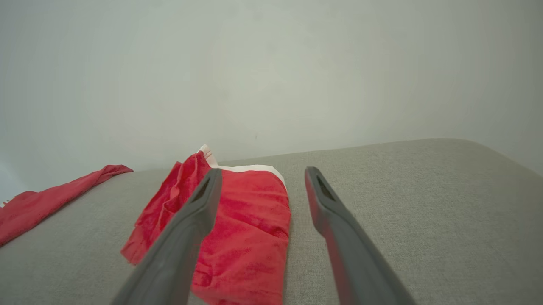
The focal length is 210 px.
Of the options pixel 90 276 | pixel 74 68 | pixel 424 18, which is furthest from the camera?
pixel 74 68

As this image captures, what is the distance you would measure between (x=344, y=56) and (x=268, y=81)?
0.642ft

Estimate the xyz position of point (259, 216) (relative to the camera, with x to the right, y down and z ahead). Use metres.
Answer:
(-0.013, 0.053, 0.228)

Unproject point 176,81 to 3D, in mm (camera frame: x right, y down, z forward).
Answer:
(-268, -245, 587)

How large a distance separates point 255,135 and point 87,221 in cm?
42.9

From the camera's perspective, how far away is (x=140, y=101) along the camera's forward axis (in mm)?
629

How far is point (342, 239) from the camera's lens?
0.07 m

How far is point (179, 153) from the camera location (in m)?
0.69

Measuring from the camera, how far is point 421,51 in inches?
18.65

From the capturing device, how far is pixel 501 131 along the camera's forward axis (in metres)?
0.52

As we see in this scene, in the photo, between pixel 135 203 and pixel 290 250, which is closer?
pixel 290 250

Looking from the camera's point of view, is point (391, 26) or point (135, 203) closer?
point (135, 203)

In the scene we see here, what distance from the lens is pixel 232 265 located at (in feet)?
0.59

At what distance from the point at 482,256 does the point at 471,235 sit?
1.06 inches

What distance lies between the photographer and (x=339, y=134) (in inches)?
23.04

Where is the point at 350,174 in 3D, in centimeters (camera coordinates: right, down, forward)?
(12.9, 1.1, 34.0)

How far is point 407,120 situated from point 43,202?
869 mm

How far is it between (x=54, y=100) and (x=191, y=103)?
1.660 ft

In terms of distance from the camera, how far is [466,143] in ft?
1.30

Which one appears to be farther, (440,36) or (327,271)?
(440,36)

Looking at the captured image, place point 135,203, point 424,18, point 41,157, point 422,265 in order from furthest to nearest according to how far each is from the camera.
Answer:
point 41,157
point 424,18
point 135,203
point 422,265

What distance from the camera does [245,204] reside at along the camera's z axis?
23.9 cm

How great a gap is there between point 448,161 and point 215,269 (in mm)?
390
